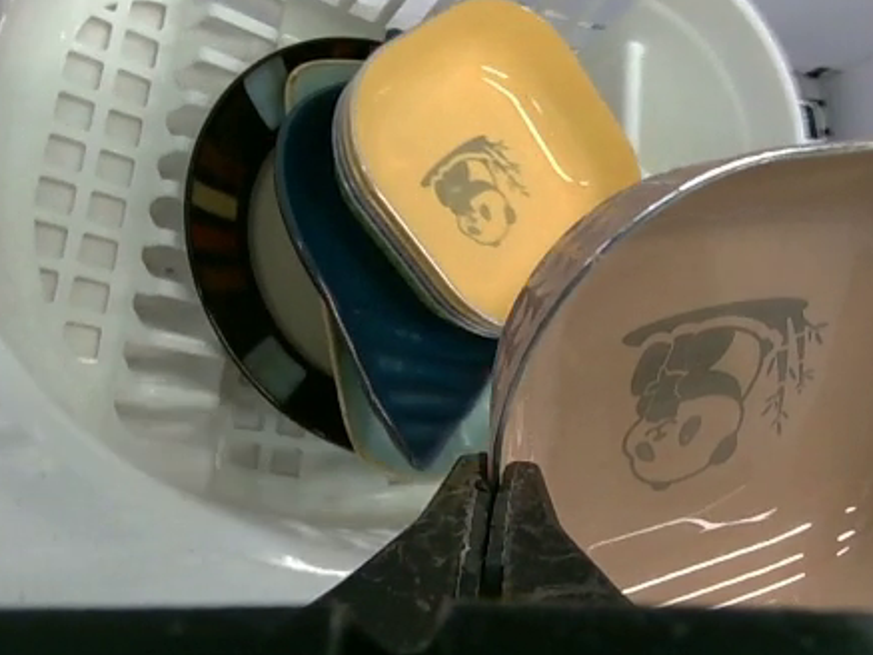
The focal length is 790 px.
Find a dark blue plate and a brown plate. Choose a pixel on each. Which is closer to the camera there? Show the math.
Dark blue plate: at (422, 366), depth ~ 35.9 cm
Brown plate: at (778, 366), depth ~ 19.5 cm
Comparison: 19.5 < 35.9
Closer to the camera: brown plate
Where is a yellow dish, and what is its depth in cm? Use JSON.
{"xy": [490, 142], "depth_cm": 38.5}
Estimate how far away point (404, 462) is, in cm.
34.3
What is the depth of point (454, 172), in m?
0.37
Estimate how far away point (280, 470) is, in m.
0.41
